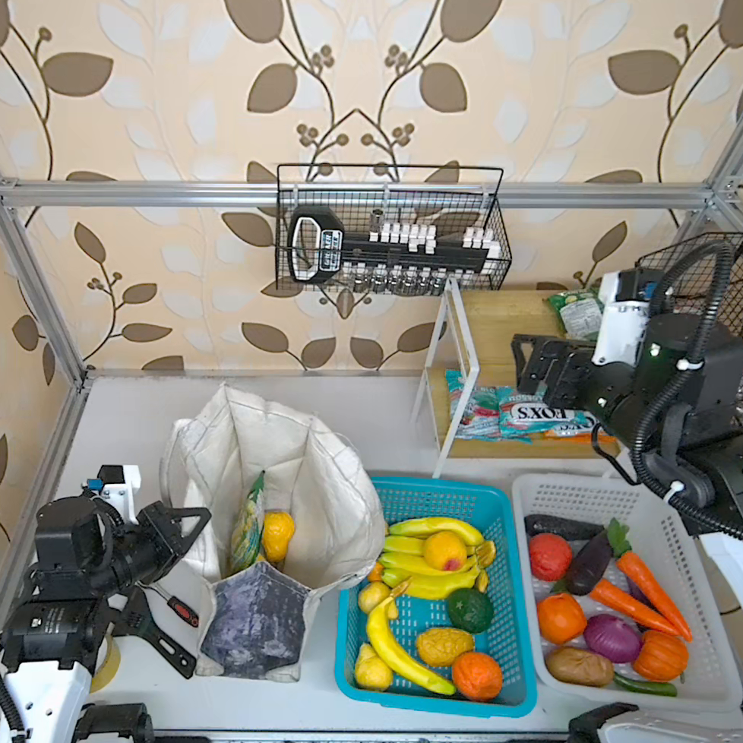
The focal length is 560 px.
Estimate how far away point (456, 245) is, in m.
0.835
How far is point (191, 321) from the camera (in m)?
1.156
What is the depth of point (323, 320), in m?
1.155
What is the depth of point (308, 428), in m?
0.818
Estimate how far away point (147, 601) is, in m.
0.906
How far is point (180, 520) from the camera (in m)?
0.714
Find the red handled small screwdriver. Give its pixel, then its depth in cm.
(175, 605), 89.2 cm
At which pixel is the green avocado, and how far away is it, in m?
(470, 609), 0.831 m
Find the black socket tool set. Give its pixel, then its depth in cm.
(394, 259), 84.8 cm
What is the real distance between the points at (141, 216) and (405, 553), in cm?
73.5
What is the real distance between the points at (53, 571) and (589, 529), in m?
0.831
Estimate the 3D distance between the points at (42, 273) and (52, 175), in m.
0.206
